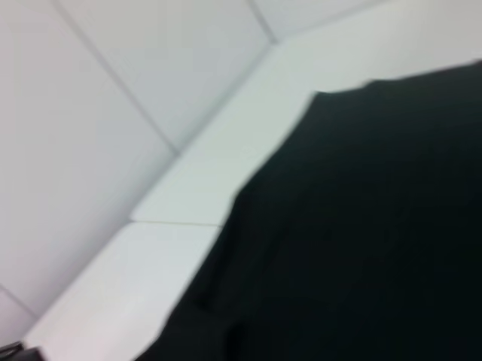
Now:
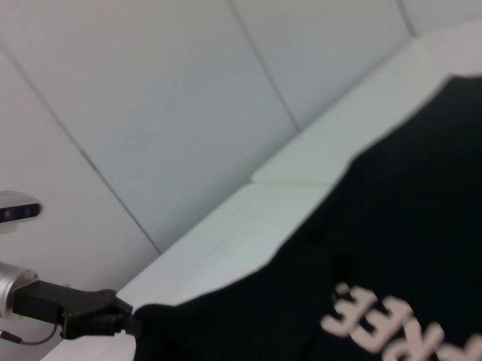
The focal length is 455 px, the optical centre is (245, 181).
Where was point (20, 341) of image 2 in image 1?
out of view
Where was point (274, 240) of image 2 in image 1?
[161, 299]
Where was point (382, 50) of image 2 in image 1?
[250, 60]
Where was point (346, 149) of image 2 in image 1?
[227, 178]
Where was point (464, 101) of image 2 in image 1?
[333, 120]
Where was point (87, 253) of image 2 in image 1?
out of view
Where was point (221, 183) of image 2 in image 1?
[97, 226]
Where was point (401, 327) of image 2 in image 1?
out of view
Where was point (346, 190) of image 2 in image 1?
[231, 232]
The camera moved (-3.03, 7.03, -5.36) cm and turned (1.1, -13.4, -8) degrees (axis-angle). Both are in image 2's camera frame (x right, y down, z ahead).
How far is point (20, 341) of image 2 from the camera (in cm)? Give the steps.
In image 1: out of view, so can't triangulate
Depth by eye ≈ 77.3 cm
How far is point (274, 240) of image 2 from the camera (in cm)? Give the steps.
In image 1: (161, 299)
Lens distortion: small
Without the rotation = (161, 299) rotated by (-1.1, 13.4, 8) degrees = (252, 301)
Parallax in y = 301 − 240 = 61 px
Pixels from centre = 301 − 181 = 120 px
Depth = (focal length × move down − pixels from centre × move ahead) ÷ parallax = (455 × 7.03 − 120 × (-5.36)) ÷ 61 = (3198.65 − (-643.2)) ÷ 61 = 3841.85 ÷ 61 = 63.0 cm
